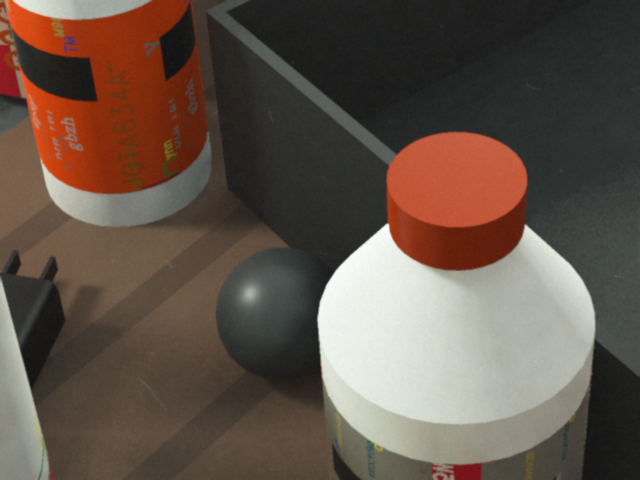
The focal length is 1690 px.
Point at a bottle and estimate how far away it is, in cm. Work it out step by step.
Location: (456, 331)
Endpoints: (320, 306), (592, 306)
Span in the image = 592 - 320 = 272 px
True span ≈ 6.3 cm
Distance = focal length * true span / span in the image = 1690 * 6.3 / 272 = 39.1 cm
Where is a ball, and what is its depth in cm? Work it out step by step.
Location: (274, 313)
Endpoints: (262, 377), (281, 247)
Span in the image = sqrt((281 - 262)^2 + (377 - 247)^2) = 131 px
True span ≈ 3.8 cm
Distance = focal length * true span / span in the image = 1690 * 3.8 / 131 = 49.0 cm
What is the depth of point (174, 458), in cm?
49.3
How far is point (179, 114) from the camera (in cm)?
54.4
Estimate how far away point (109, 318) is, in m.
0.534
